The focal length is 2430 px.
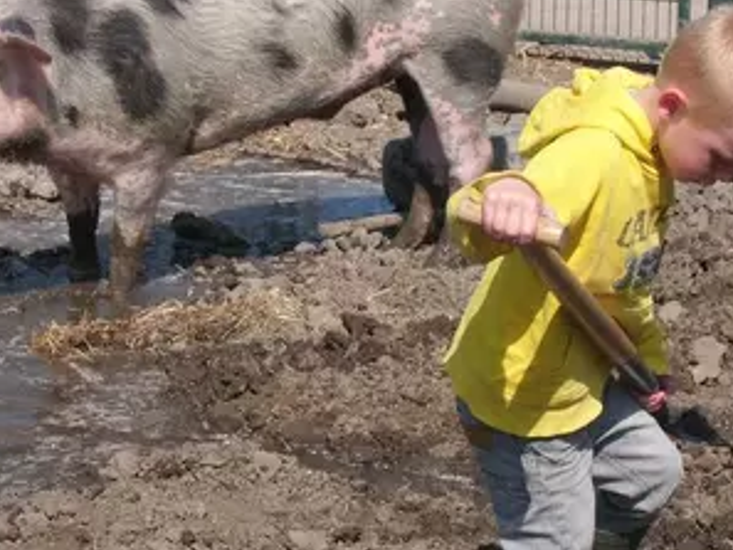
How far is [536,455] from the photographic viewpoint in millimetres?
4335

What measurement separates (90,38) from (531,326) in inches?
143

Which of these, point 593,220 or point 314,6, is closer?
point 593,220

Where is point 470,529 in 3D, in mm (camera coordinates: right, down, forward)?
(243, 595, 5681)

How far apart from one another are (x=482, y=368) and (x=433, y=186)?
4.04 m

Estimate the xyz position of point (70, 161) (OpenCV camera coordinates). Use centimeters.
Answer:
(-94, -36, 774)

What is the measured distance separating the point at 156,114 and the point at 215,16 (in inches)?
14.9

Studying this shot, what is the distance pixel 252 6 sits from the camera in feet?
25.9

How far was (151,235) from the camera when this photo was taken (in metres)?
8.39

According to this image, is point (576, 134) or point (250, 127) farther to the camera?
point (250, 127)

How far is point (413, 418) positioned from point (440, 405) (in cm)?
10

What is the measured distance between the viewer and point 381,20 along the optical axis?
8112 millimetres

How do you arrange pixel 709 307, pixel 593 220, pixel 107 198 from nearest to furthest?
pixel 593 220
pixel 709 307
pixel 107 198

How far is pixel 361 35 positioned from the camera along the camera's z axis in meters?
8.08

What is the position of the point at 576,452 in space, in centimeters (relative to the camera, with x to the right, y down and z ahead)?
(38, 32, 437)

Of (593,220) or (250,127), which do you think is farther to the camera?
(250,127)

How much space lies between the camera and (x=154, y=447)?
6348 millimetres

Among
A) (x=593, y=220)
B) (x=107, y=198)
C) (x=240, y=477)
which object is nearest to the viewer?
(x=593, y=220)

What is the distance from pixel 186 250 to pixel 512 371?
169 inches

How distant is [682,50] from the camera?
422 cm

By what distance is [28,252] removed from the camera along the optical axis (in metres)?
8.41

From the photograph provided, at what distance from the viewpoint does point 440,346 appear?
7.02 meters

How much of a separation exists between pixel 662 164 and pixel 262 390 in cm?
260
